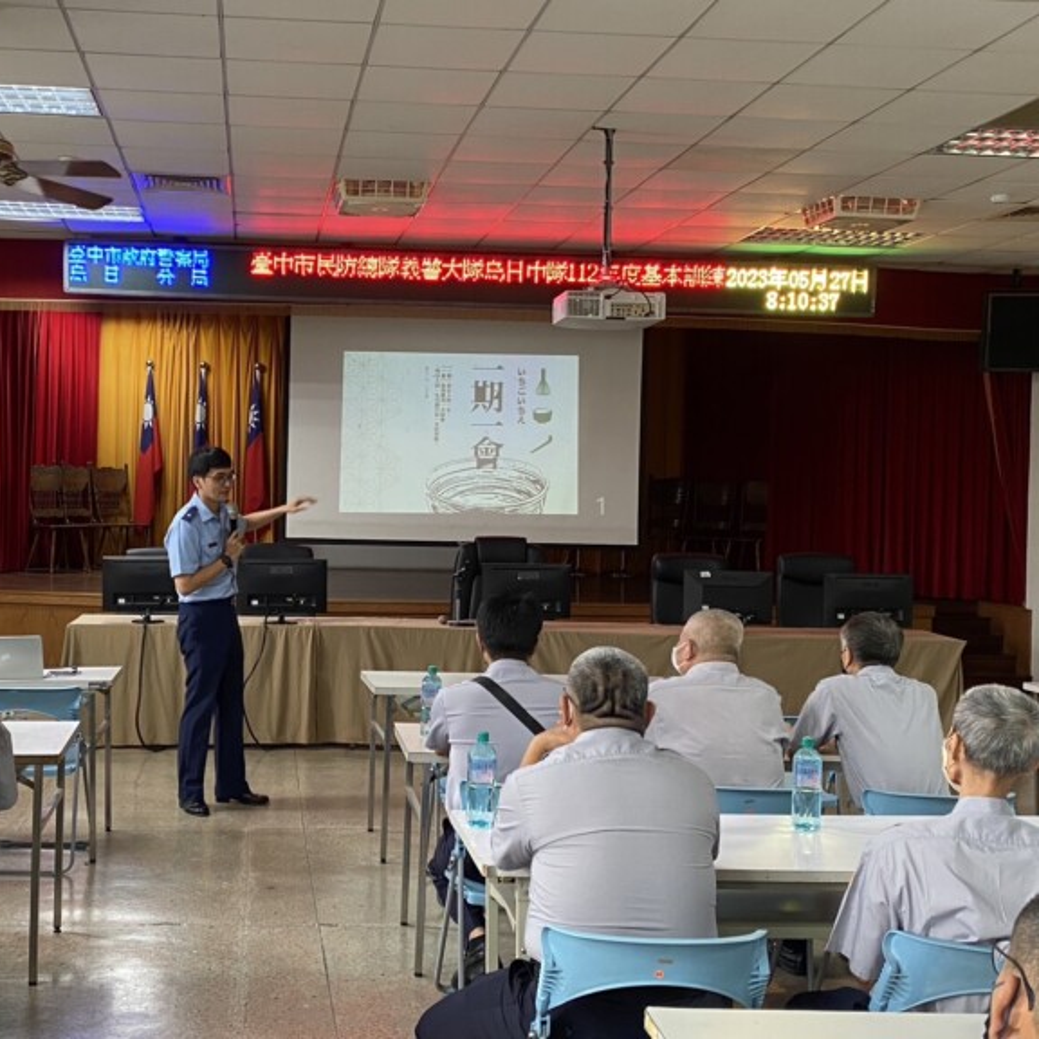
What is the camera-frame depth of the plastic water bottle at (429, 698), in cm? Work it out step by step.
Edges: (433, 665), (424, 732)
Physical size across the view ≈ 27.1 cm
Apparent size = √((433 - 424)² + (732 - 665)²) = 68 px
Focal length ≈ 1400 px
Distance = focal length · physical size / apparent size = 1400 · 27.1 / 68 = 557.9 cm
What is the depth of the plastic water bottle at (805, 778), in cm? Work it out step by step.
Edges: (807, 736), (807, 832)
Physical size across the view ≈ 24.4 cm
Apparent size = 832 - 736 = 96 px
Distance = focal length · physical size / apparent size = 1400 · 24.4 / 96 = 355.8 cm
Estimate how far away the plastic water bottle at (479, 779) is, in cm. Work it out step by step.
Edges: (486, 731), (477, 827)
Physical size across the view ≈ 24.8 cm
Apparent size = √((486 - 477)² + (827 - 731)²) = 96 px
Distance = focal length · physical size / apparent size = 1400 · 24.8 / 96 = 361.7 cm
